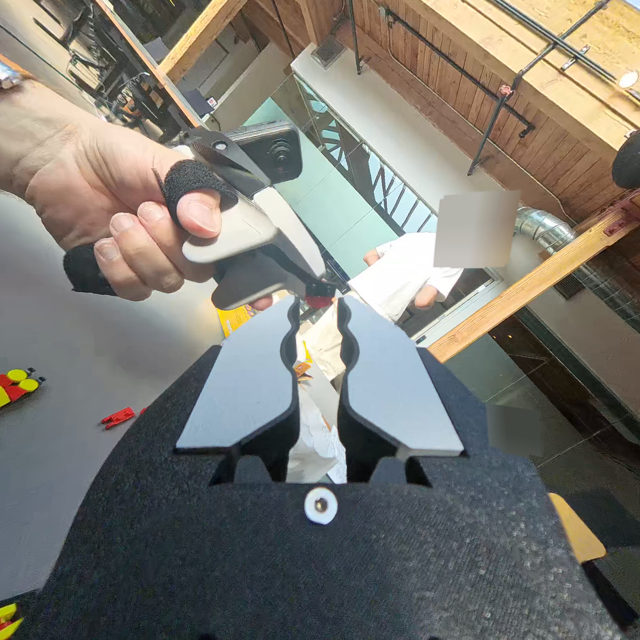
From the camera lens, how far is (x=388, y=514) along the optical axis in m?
0.048

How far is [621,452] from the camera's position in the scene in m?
3.200

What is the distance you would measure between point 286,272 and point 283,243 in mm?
27

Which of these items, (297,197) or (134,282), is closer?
(134,282)

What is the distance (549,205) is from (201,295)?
4433mm

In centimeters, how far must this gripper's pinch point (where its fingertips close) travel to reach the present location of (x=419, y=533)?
10.9

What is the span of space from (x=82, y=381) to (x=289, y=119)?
5517 mm

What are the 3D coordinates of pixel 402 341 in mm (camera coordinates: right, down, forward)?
(30, 8, 97)

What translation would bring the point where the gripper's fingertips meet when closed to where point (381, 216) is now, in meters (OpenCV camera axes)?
(0.923, -1.547, 3.883)

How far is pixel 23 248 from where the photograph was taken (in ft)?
0.747

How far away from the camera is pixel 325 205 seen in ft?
14.037

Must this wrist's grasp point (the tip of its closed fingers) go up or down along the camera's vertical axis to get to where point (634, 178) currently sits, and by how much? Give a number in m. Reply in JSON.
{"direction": "up", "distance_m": 0.994}

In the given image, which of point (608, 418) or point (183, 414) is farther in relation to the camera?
point (608, 418)

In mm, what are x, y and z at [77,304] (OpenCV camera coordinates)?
(-212, -14, 234)

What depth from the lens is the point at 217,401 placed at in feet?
0.240

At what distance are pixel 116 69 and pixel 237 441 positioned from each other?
4.531 meters

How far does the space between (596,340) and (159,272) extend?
4.515 meters

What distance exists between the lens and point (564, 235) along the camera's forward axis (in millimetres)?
2504

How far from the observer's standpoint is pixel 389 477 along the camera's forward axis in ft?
0.186

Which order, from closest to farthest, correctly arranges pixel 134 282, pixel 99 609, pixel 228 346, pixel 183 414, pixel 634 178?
pixel 99 609, pixel 183 414, pixel 228 346, pixel 134 282, pixel 634 178

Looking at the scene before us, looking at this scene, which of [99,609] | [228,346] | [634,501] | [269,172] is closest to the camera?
[99,609]

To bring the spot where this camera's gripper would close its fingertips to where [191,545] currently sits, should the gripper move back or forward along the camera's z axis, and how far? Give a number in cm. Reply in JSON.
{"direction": "back", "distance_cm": 9.9}

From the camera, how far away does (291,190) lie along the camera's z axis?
14.649 feet

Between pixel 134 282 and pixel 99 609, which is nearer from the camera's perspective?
pixel 99 609

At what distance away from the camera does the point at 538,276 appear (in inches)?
87.84

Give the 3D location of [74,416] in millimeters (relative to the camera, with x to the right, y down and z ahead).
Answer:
(-162, 64, 177)

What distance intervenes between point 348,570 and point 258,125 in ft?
0.890
